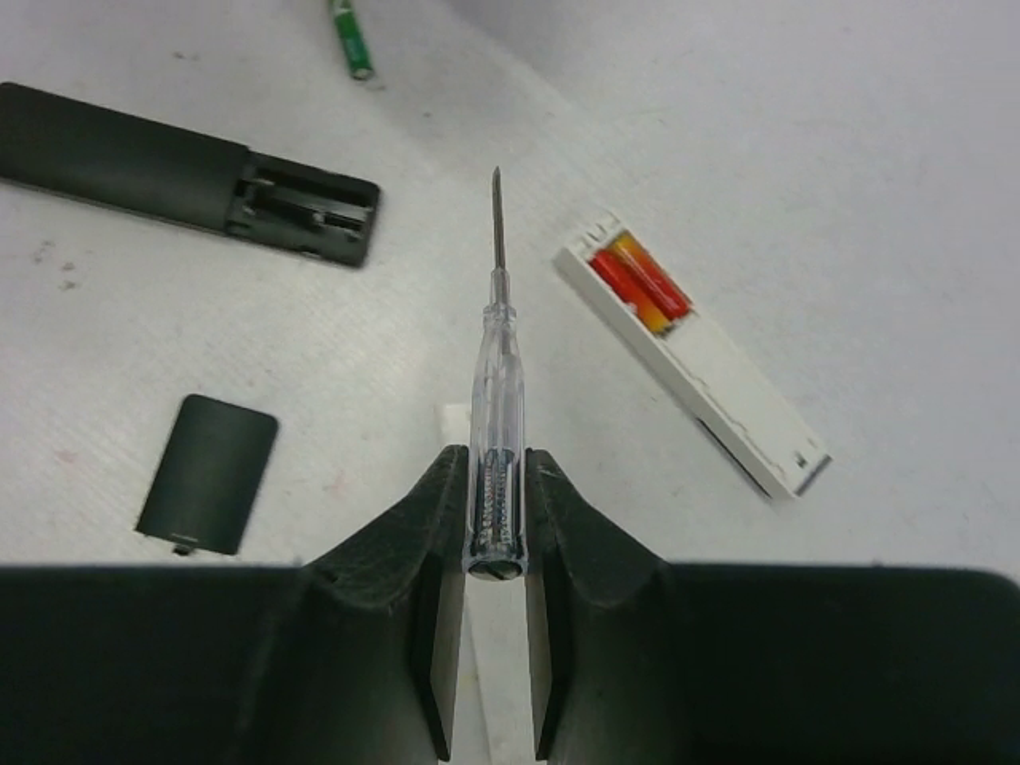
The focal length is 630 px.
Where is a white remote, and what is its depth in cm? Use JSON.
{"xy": [702, 359], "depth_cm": 27.0}
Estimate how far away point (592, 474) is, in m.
0.278
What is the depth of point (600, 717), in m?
0.055
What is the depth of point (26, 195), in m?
0.246
